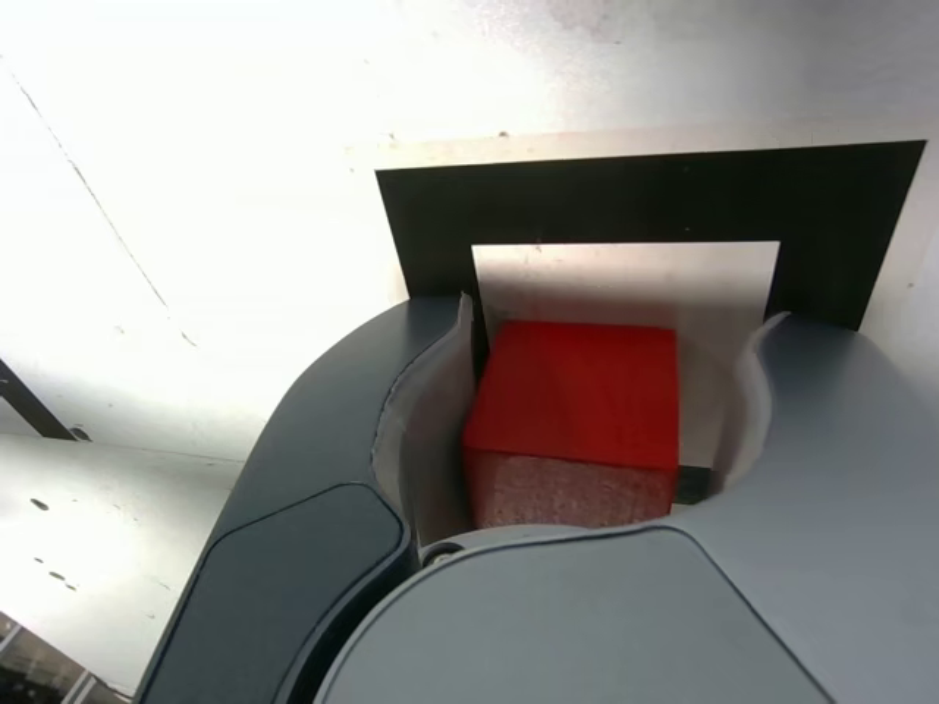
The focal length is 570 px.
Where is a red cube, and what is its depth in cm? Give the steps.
Pixel: (572, 429)
Opposite edges: (467, 424), (678, 422)
Apparent size = √((678 − 467)² + (424 − 422)²) = 211 px
Actual size ≈ 4.0 cm
Depth = focal length × actual size / apparent size = 570 × 4.0 / 211 = 10.8 cm
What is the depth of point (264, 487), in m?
0.078
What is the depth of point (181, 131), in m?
0.126
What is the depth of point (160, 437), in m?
0.220
